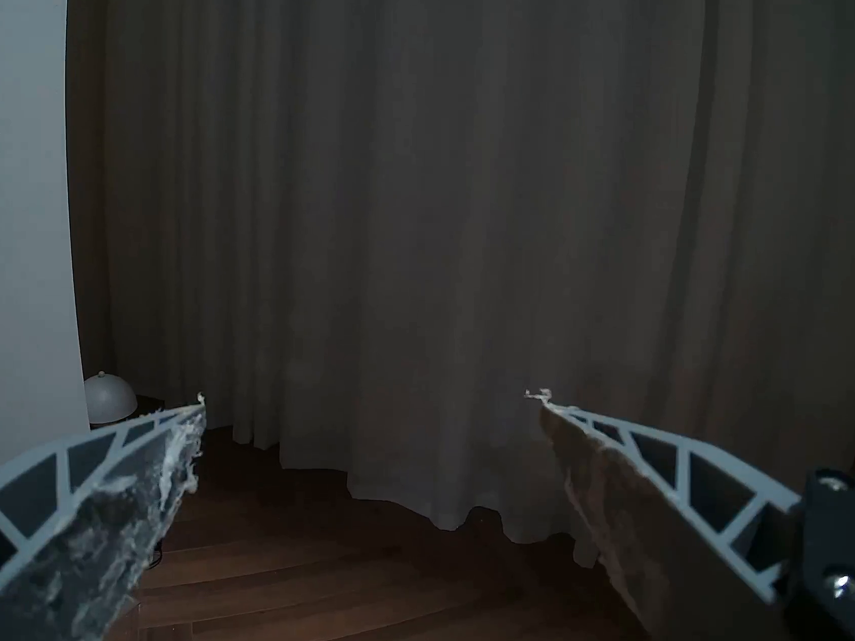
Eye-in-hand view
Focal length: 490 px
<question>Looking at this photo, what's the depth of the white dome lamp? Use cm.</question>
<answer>125.3</answer>
